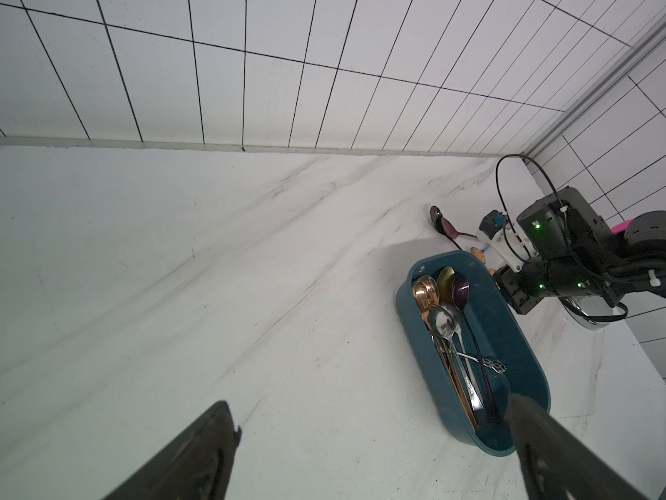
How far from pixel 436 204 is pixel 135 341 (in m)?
0.511

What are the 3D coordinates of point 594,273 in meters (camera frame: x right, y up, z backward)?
(0.276, -0.024, -0.266)

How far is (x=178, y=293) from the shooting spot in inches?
13.72

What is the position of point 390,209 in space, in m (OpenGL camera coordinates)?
(0.109, 0.069, -0.511)

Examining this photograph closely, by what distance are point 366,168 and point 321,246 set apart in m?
0.197

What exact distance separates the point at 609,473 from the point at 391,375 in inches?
13.40

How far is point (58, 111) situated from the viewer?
372mm

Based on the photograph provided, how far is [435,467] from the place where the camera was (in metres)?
0.338

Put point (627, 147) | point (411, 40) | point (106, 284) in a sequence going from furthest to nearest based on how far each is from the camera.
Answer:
point (627, 147) > point (411, 40) > point (106, 284)

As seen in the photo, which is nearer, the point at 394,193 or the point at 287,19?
the point at 287,19

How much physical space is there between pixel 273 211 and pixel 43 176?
0.254 m

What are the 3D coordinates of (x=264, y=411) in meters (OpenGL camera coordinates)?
(-0.073, -0.166, -0.319)

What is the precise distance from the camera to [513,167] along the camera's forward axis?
72.8cm

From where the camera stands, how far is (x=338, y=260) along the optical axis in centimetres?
43.0

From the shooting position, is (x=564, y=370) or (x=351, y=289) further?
(x=564, y=370)

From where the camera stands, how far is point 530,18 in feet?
1.407

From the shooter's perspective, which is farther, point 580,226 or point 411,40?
point 411,40

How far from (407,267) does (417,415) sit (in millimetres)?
206

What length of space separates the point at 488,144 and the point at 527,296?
18.82 inches

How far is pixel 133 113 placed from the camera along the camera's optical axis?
0.394m

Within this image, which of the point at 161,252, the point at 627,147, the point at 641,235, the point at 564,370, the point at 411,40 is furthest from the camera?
the point at 627,147

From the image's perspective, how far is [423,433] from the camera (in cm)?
35.2

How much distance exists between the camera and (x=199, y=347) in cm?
33.0
